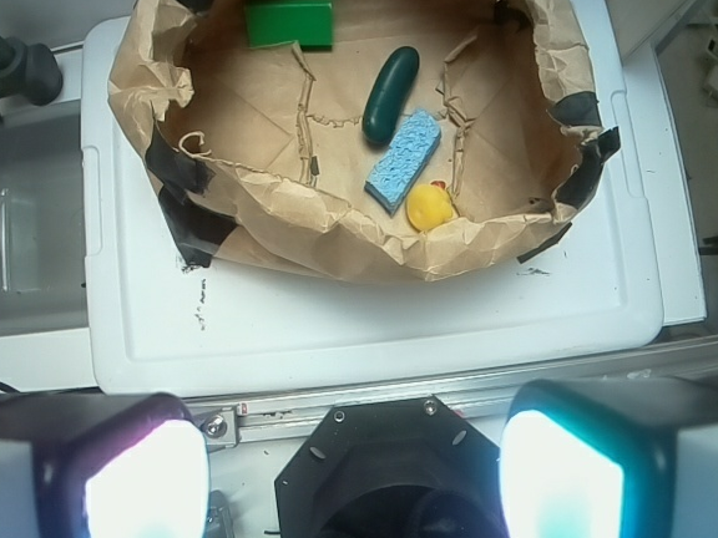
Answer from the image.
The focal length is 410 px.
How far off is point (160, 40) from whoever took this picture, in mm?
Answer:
201 mm
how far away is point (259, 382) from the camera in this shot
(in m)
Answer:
0.286 m
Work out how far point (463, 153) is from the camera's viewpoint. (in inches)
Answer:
11.8 in
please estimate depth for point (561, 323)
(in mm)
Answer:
295 mm
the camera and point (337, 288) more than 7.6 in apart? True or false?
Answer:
true
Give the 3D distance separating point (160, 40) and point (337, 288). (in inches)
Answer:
7.2 in
